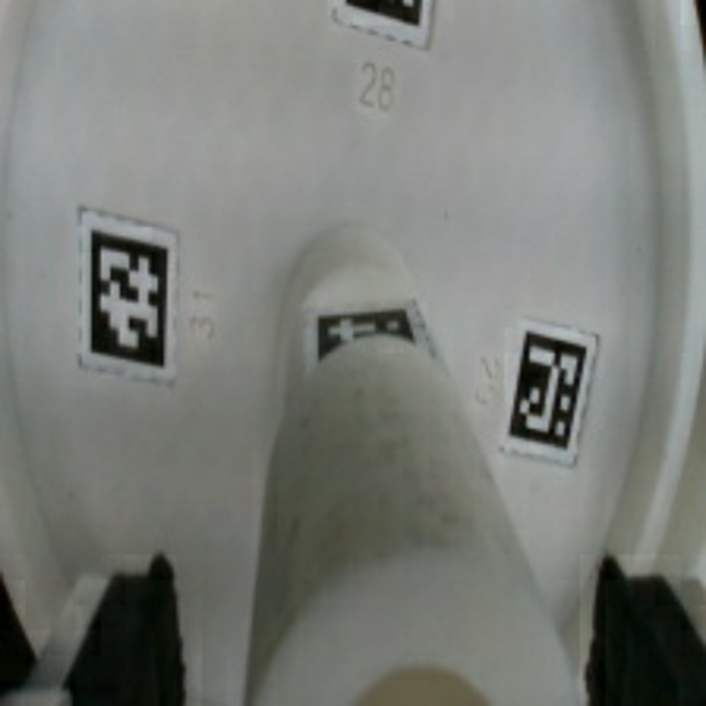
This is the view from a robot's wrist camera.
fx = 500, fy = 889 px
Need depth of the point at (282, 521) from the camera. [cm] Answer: 7.0
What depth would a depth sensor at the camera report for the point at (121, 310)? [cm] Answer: 14.0
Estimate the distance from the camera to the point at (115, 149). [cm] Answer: 13.2
